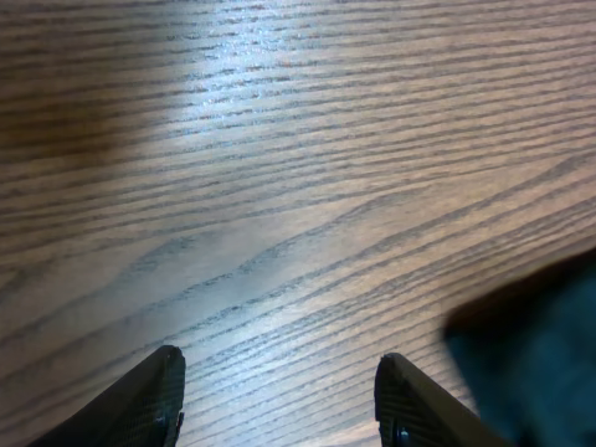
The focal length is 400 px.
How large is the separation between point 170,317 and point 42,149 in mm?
73

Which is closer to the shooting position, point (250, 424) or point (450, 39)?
point (450, 39)

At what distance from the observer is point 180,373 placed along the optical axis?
0.095 meters

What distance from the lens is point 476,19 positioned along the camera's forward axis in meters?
0.151

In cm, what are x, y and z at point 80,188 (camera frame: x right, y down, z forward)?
(-7.0, -1.1, 12.6)

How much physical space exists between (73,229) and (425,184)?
0.438 ft

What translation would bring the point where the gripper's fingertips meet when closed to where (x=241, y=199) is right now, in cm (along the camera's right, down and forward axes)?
(-1.6, -4.3, 5.0)

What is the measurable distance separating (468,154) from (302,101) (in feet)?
0.253

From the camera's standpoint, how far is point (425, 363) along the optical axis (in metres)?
0.205

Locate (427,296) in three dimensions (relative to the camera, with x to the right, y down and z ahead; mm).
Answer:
(60, 34, 190)

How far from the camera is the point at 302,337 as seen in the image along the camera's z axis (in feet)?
0.574

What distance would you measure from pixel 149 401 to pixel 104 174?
8.2cm

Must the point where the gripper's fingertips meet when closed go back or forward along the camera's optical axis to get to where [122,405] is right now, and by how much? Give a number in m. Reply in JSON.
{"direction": "back", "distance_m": 0.032}

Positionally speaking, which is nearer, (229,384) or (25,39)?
(25,39)

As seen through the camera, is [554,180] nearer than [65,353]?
No

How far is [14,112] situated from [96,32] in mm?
33

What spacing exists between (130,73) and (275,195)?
6.2 cm

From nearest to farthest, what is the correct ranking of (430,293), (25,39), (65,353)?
(25,39)
(65,353)
(430,293)

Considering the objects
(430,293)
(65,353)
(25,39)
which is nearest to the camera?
(25,39)

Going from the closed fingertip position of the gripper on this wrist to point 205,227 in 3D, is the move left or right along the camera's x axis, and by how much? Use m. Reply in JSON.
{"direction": "left", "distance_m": 0.029}

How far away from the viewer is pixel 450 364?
0.695ft

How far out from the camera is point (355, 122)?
0.489ft

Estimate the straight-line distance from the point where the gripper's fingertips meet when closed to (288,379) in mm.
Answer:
93

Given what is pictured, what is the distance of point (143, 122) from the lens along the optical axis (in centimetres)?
12.6

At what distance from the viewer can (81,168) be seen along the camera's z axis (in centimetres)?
12.4

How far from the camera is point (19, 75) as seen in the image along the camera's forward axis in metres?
0.111

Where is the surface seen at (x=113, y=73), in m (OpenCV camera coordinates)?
(-0.055, -0.045, 0.118)
